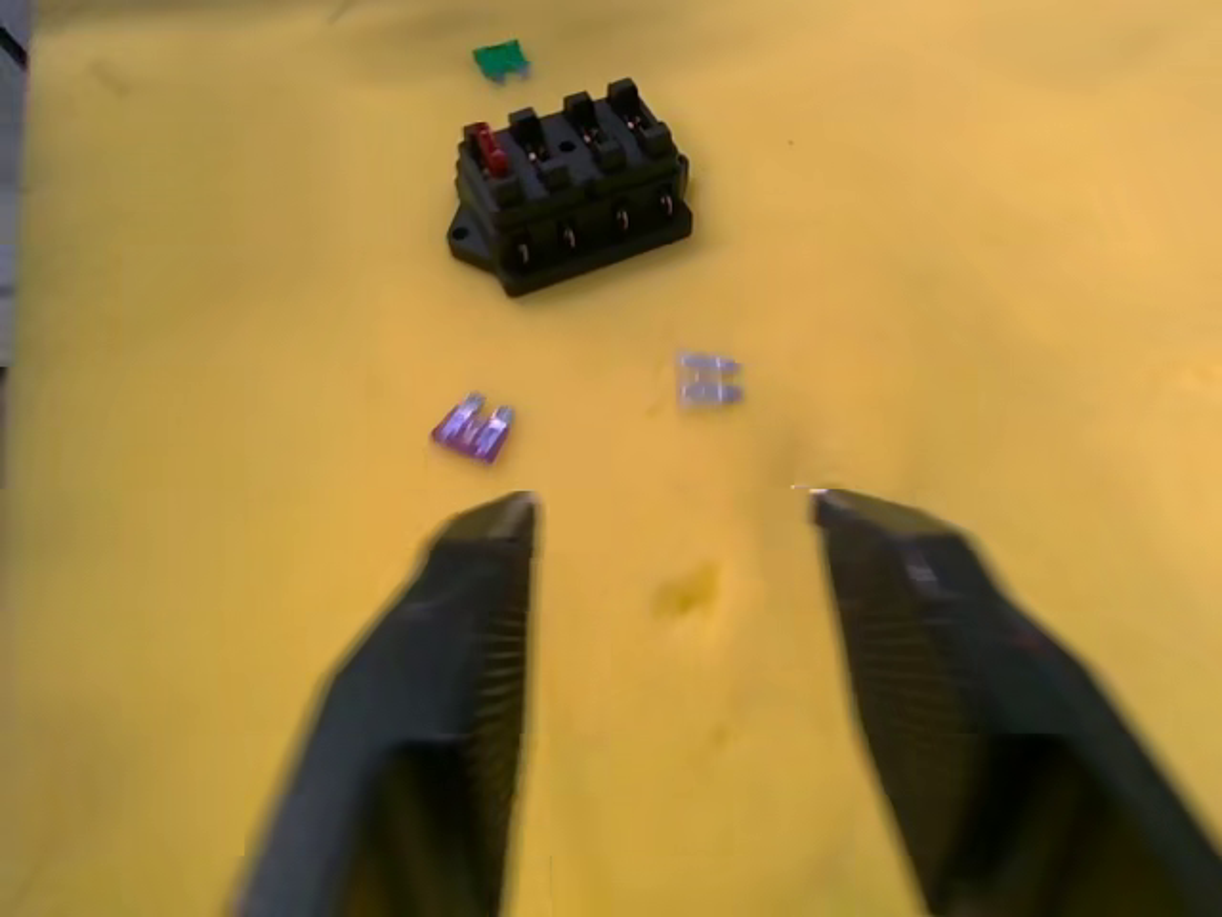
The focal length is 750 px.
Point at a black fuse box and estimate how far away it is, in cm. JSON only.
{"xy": [569, 191], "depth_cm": 21.3}
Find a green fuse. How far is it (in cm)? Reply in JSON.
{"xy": [499, 62], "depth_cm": 28.0}
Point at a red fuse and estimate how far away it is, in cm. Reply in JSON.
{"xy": [493, 157], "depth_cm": 21.0}
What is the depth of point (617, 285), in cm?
23.0
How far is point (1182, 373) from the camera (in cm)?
21.0
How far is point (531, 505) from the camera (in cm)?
9.4
